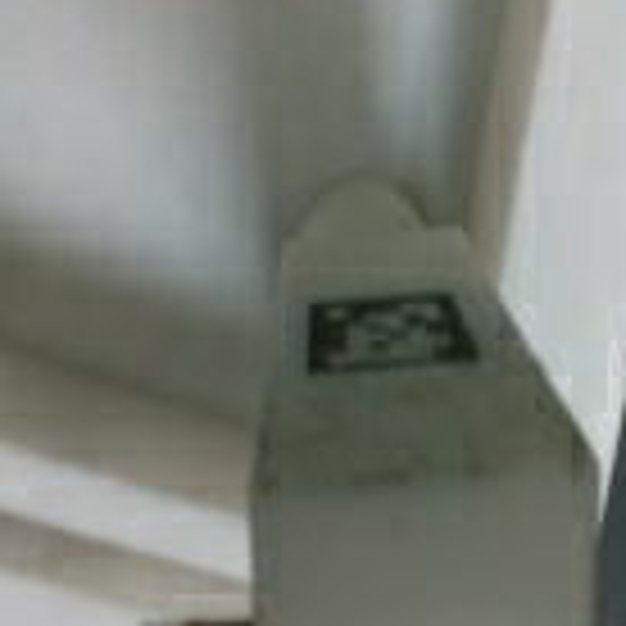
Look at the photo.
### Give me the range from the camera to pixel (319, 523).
about 0.062 m

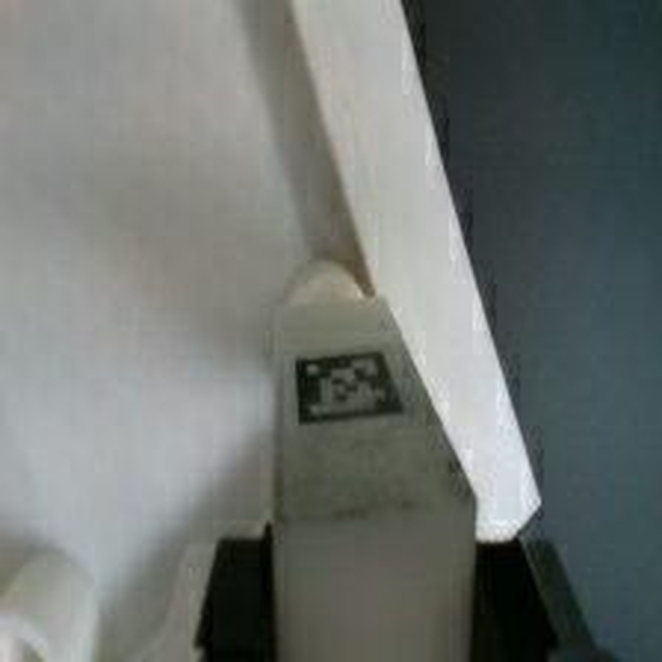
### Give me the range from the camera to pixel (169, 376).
about 0.160 m

